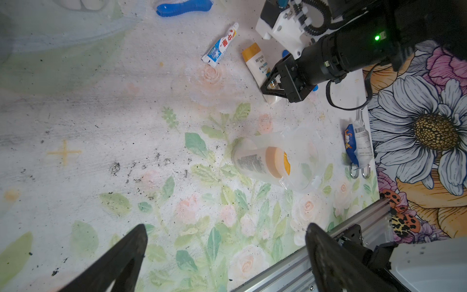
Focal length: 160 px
[request] How far laterally do the gripper fingers have to travel to be aligned with the blue toothbrush at (x=166, y=10)?
[reply] left by 4.0 in
[request] Need the left-right offset of the toothpaste tube at (x=214, y=55) wrt the fingertips.
[reply] left by 1.0 in
[request] Along the gripper's pointing direction, how far is the fingertip plane from the blue toothbrush at (x=166, y=10)?
[reply] 10.6 in
[request] Is the toothpaste tube at (x=214, y=55) beyond where the jaws end up after a 20 in advance along their pointing direction? True or false?
[reply] false
